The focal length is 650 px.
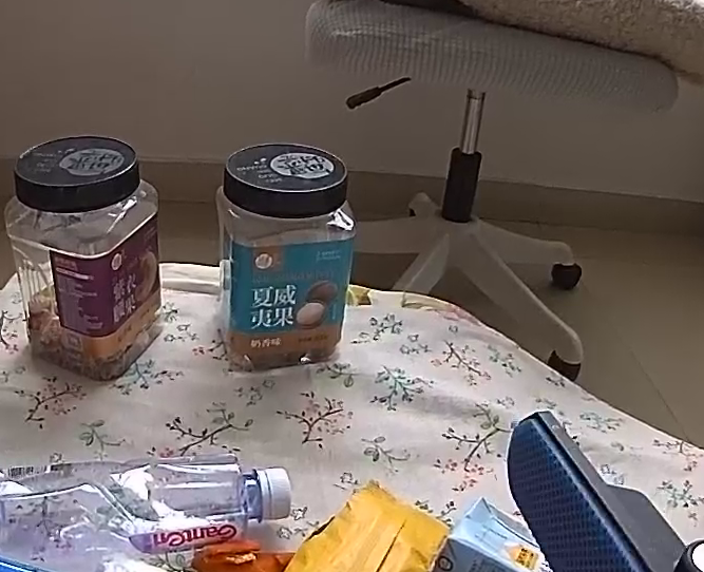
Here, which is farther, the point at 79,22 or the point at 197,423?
the point at 79,22

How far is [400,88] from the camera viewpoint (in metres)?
1.332

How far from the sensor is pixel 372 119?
1361 millimetres

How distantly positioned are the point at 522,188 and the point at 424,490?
45.71 inches

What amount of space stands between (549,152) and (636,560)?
4.826 ft

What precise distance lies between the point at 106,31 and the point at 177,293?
855mm

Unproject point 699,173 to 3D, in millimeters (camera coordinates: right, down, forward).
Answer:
(919, -272, 1513)

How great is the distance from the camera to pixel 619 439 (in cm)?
50.3

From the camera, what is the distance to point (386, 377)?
51.3 cm

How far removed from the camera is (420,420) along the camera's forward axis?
48.4 centimetres

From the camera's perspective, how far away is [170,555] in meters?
0.345

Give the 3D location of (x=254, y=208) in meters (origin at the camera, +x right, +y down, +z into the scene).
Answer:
(-0.068, -0.054, 0.451)

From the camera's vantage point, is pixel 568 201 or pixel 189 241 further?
pixel 568 201

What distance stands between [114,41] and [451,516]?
1.148m

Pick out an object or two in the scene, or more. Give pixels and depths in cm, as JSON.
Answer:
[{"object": "crushed bottle", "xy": [132, 491], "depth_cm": 35.9}]

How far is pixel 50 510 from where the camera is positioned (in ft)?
1.162

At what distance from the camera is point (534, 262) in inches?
46.25

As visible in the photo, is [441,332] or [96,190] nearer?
[96,190]
